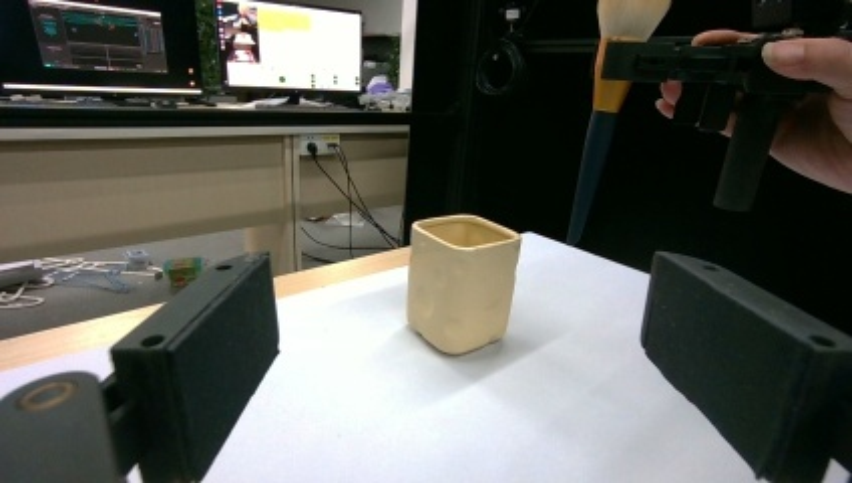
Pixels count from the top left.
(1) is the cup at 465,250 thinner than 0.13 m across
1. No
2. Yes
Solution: 2. Yes
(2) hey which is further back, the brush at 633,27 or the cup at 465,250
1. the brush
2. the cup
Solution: 2. the cup
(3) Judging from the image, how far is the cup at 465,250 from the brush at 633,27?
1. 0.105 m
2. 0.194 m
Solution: 2. 0.194 m
